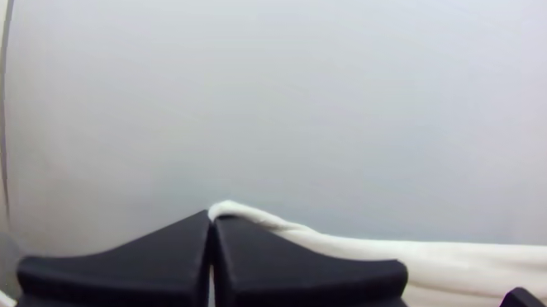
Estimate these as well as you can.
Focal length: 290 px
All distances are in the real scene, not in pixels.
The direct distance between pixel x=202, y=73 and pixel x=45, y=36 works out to 15 in.
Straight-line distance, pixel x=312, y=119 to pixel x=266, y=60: 5 in.
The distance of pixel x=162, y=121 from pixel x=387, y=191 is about 17 in.
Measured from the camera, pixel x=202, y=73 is 18 in away.
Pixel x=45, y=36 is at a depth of 17 in.
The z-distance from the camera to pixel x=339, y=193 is 20 in.
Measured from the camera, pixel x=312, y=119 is 19 in away.
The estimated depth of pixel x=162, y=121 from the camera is 19 in.
